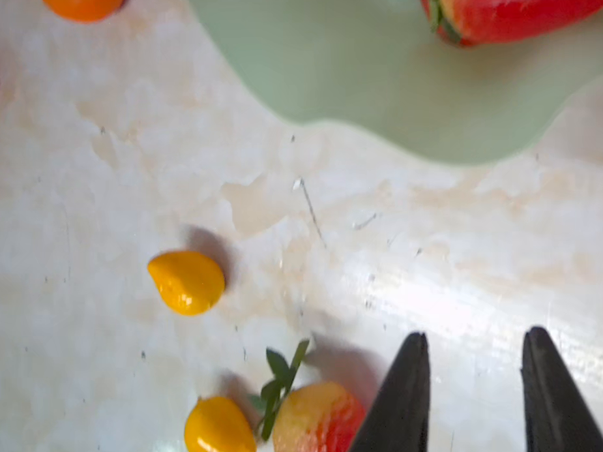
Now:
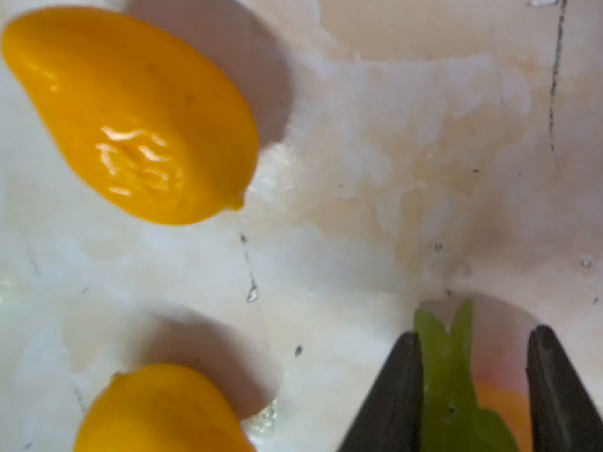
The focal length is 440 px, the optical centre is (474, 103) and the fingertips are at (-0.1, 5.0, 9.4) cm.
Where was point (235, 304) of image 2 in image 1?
[241, 363]
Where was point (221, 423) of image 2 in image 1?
[244, 431]
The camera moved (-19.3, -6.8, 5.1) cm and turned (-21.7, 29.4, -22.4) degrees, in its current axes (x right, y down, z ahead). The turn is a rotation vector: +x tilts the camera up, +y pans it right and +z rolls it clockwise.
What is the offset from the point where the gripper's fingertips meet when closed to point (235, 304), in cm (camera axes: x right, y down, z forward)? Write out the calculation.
Match in image 1: (241, 363)
Lens distortion: small
Without the rotation = (241, 363) rotated by (21.7, -29.4, 22.4) degrees = (-240, 56)
Shift in x = -240 - 235 = -475 px
Pixels from centre = -240 - 474 = -714 px
Depth = (focal length * move right - pixels from centre * move ahead) / shift = (440 * (-19.3) - (-714) * 5.1) / (-475) = (-8492 - (-3641.4)) / (-475) = -4850.6 / (-475) = 10.2 cm
Right of the camera ≈ -5.6 cm
Down from the camera ≈ 4.4 cm
From the fingertips = (right, down, depth) - fingertips = (-5.6, 4.4, 10.2) - (-0.1, 5.0, 9.4) = (-5.5, -0.6, 0.8) cm
If I closed now, would that point be between the fingertips? no
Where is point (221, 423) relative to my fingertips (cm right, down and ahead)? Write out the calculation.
Match in image 1: (244, 431)
Lens distortion: small
Without the rotation = (244, 431) rotated by (21.7, -29.4, 22.4) degrees = (-238, 142)
Shift in x = -238 - 221 = -459 px
Pixels from centre = -238 - 474 = -712 px
Depth = (focal length * move right - pixels from centre * move ahead) / shift = (440 * (-19.3) - (-712) * 5.1) / (-459) = (-8492 - (-3631.2)) / (-459) = -4860.8 / (-459) = 10.6 cm
Right of the camera ≈ -6.1 cm
Down from the camera ≈ 7.3 cm
From the fingertips = (right, down, depth) - fingertips = (-6.1, 7.3, 10.6) - (-0.1, 5.0, 9.4) = (-6.0, 2.3, 1.2) cm
If I closed now, would that point be between the fingertips? no
